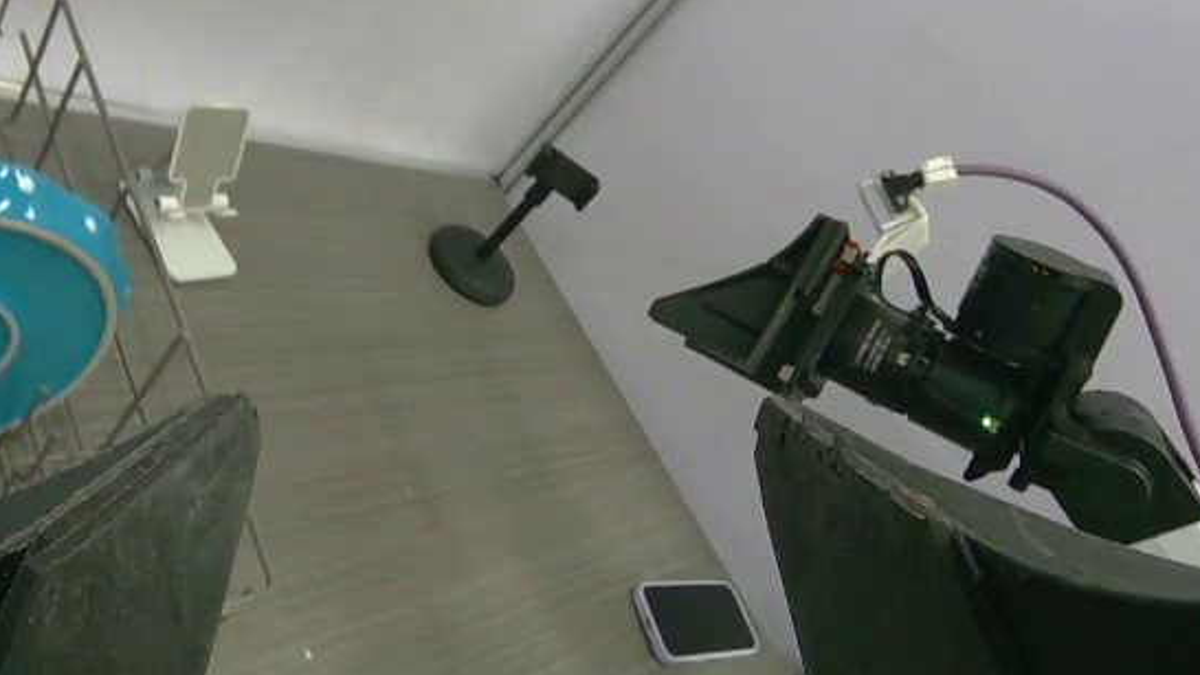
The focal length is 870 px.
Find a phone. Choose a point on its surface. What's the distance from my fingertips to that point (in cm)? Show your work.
Where the fingertips would meet: pixel (503, 403), depth ≈ 14.9 cm
Phone: pixel (693, 621), depth ≈ 83.3 cm
Ahead = object depth - fingertip depth = 83.3 - 14.9 = 68.4 cm
Right of the fingertips ≈ 16.8 cm
Down from the fingertips ≈ 29.5 cm
Total distance = √(ahead² + right² + down²) = √(68.4² + 16.8² + 29.5²) = 76.4 cm
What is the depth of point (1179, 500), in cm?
43.2
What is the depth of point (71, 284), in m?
0.42
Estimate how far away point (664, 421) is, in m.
1.02
